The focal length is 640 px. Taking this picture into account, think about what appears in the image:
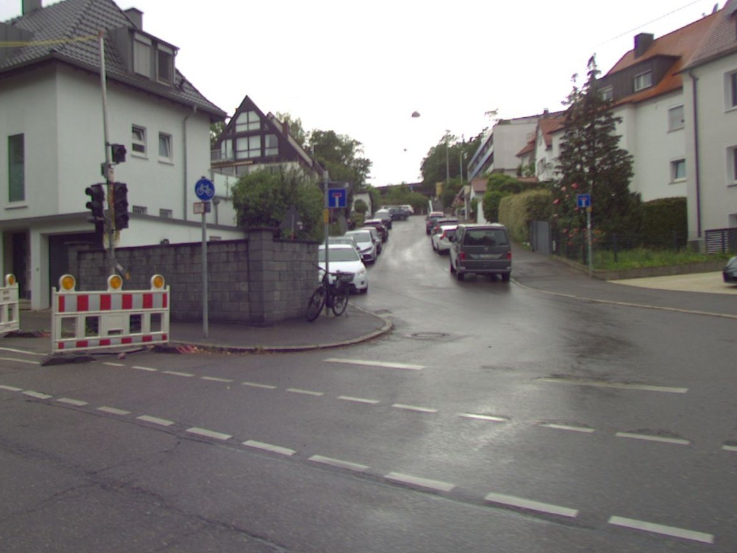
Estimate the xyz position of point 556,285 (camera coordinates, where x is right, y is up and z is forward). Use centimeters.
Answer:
(580, -26, 2129)

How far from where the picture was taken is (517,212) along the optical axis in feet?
125

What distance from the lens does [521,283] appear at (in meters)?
22.7

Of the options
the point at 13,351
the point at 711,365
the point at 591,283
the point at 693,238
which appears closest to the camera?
the point at 711,365

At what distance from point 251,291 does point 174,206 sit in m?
12.7

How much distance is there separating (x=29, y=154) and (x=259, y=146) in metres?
45.1

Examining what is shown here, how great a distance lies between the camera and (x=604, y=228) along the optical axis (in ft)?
89.9

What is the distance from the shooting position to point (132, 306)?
10.2m

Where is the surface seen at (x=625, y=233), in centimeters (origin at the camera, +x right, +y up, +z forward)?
(1014, 168, 2752)

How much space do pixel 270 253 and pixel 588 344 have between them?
236 inches

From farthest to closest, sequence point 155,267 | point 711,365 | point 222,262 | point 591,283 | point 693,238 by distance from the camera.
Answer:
point 693,238, point 591,283, point 155,267, point 222,262, point 711,365

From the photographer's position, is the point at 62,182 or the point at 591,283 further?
the point at 591,283

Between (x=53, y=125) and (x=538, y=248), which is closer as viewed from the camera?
(x=53, y=125)

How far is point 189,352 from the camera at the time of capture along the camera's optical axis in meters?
10.3

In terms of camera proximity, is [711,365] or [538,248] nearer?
[711,365]

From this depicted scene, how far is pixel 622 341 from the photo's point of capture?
34.9 feet

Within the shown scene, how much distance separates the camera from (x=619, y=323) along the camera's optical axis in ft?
41.6

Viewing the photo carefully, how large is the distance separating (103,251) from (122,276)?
0.87 metres

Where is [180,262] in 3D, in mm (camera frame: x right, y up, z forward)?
(-4150, 280, 13605)

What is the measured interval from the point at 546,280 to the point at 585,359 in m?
14.8

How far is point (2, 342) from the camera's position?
1194cm

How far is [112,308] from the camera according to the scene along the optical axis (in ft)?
32.3

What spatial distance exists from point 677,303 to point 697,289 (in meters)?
2.79
